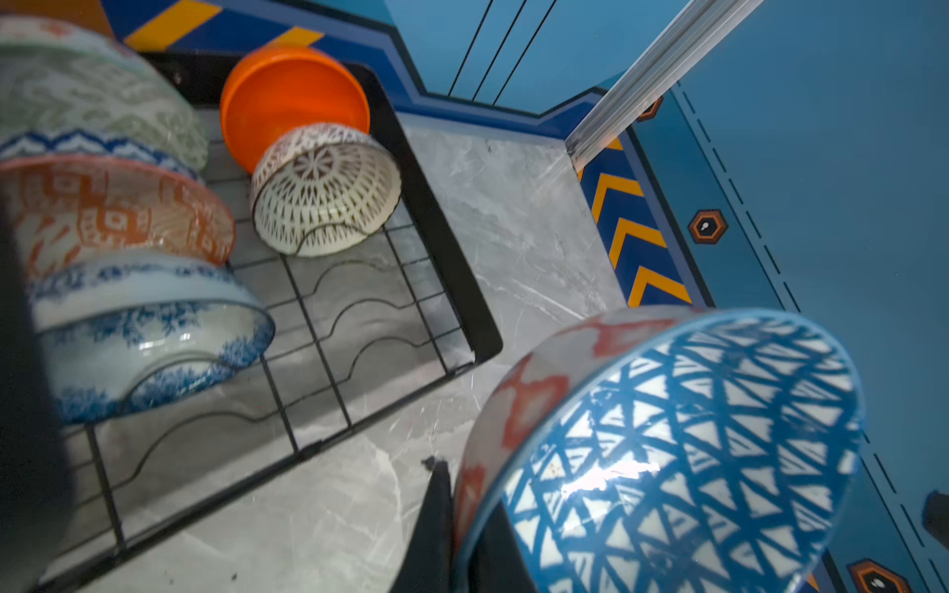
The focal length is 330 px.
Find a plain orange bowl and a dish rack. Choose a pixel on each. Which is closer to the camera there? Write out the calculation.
Plain orange bowl: pixel (288, 87), depth ≈ 24.6 cm
Dish rack: pixel (380, 314), depth ≈ 29.3 cm
Compare the depths: 24.6 < 29.3
Answer: plain orange bowl
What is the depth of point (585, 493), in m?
0.126
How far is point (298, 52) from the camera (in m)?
0.233
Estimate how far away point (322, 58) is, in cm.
24.1
